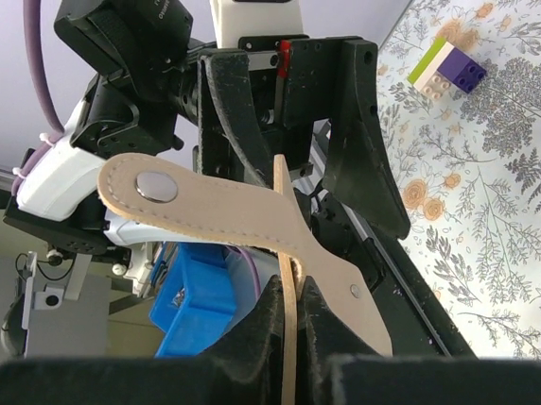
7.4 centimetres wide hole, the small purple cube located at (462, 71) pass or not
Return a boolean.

True

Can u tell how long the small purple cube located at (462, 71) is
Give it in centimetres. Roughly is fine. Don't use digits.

Five centimetres.

